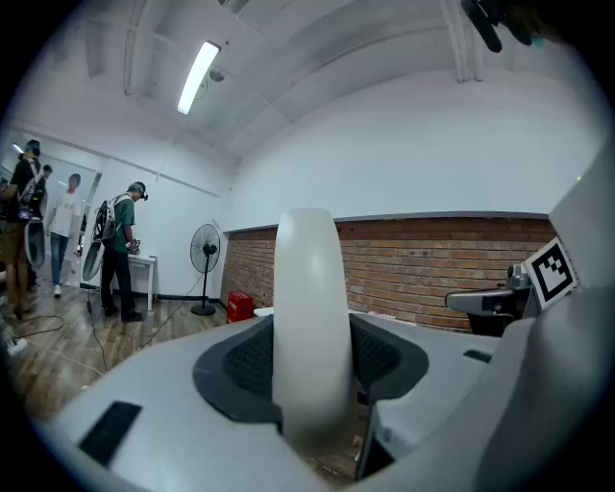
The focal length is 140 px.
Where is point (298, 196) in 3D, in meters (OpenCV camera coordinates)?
(-0.110, -0.496, 1.423)

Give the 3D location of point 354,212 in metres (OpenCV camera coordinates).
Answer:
(0.326, -0.237, 1.016)

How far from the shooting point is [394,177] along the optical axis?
0.86 meters

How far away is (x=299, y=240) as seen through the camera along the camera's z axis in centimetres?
9.9

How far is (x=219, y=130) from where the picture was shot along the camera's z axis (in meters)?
2.05

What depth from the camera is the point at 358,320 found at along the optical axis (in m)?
0.08

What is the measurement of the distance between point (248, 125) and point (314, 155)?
168.4cm

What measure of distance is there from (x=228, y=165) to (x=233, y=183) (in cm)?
41.7

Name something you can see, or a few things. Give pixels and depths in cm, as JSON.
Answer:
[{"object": "handset", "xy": [309, 307], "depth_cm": 7.7}]

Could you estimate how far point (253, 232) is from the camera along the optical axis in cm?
213.6

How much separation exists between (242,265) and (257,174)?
1493 mm

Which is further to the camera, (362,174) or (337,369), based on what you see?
(362,174)

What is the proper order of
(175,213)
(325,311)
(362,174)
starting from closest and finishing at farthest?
(325,311) < (362,174) < (175,213)

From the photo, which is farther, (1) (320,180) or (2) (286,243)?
(1) (320,180)

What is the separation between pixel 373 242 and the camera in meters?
1.03

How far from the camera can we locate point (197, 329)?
4.861 ft

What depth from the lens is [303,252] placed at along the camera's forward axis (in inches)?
3.76

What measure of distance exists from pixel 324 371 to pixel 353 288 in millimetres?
1077
